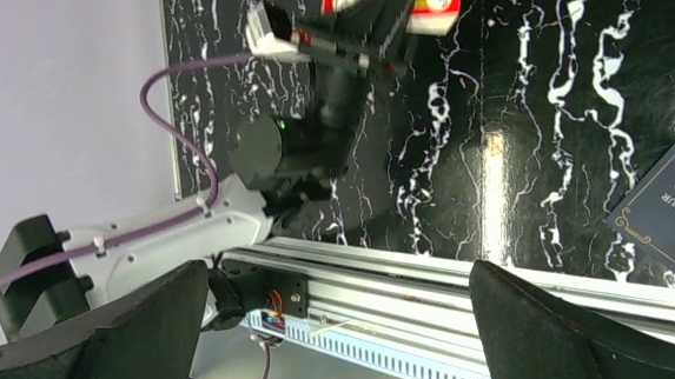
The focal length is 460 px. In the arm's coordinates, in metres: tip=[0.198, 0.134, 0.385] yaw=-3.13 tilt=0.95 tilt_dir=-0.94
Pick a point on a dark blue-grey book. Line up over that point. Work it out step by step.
Dark blue-grey book: pixel (666, 213)
Going straight down, the gripper lands at: (591, 186)
Error right in the image ≈ 0.062 m
Error up in the image ≈ -0.020 m
Image right, in the arm's axes = (cos(yaw), sin(yaw)) = (cos(-3.13), sin(-3.13)) = (-1.000, -0.012)
Image up, in the arm's axes = (-sin(yaw), cos(yaw)) = (0.012, -1.000)
Move = error right × image right + error up × image up = 0.062 × (-1.000, -0.012) + (-0.020) × (0.012, -1.000) = (-0.062, 0.019) m
Goal = tip + move = (0.198, 0.134) + (-0.062, 0.019) = (0.136, 0.153) m
Length of the move = √((-0.062)² + 0.019²) = 0.065 m
Already lined up (within 0.02 m)? 0.065 ≥ 0.02, so no
